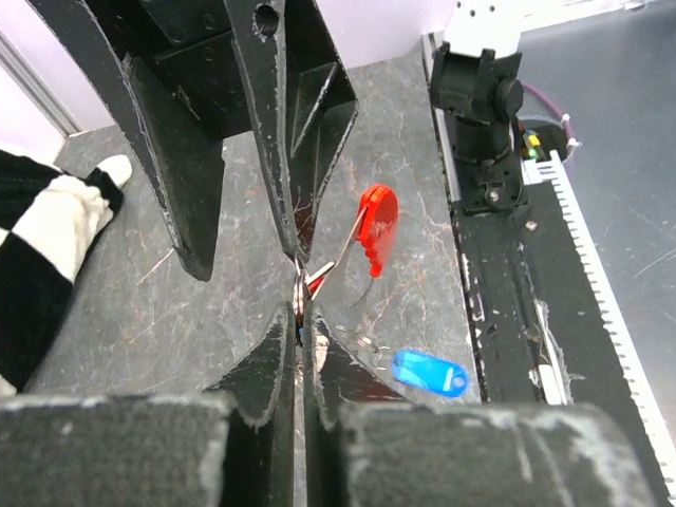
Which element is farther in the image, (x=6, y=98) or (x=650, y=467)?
(x=6, y=98)

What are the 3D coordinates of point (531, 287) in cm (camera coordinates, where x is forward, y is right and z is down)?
(46.5, 19.1, 3.4)

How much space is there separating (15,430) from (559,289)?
48.8 centimetres

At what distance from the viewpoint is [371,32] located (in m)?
0.771

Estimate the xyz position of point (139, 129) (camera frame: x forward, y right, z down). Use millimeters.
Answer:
(163, -73, -46)

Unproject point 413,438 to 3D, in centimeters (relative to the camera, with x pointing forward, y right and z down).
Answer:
(3.2, 0.5, 1.3)

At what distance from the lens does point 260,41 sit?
14.4 centimetres

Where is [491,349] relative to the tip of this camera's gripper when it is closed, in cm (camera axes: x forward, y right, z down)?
(29.1, 15.6, 7.1)

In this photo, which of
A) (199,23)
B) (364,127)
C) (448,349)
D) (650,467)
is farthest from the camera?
(364,127)

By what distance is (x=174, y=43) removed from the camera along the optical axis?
0.565ft

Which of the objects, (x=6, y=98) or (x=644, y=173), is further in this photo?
(x=6, y=98)

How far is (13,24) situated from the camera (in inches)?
29.88

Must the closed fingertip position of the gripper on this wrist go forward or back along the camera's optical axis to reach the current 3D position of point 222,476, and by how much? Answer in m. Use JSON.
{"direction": "back", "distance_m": 0.116}

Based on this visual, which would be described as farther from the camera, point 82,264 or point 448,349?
point 82,264

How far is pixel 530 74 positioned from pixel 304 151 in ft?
1.962

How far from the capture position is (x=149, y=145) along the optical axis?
0.536 feet

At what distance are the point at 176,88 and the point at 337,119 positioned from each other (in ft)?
0.220

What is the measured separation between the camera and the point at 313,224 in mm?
171

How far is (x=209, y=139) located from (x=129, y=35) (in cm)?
5.1

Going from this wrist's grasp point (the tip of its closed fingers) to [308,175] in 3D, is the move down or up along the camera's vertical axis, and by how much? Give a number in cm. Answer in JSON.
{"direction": "up", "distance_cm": 4.9}

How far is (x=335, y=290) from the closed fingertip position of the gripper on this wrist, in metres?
0.369

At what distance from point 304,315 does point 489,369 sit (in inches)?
13.48

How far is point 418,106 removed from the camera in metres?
0.677

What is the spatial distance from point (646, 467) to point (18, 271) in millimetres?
643

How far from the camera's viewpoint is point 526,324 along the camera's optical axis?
1.462 ft

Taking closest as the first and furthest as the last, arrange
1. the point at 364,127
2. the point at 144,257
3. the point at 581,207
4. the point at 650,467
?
1. the point at 650,467
2. the point at 581,207
3. the point at 144,257
4. the point at 364,127

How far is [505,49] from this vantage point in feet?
1.468
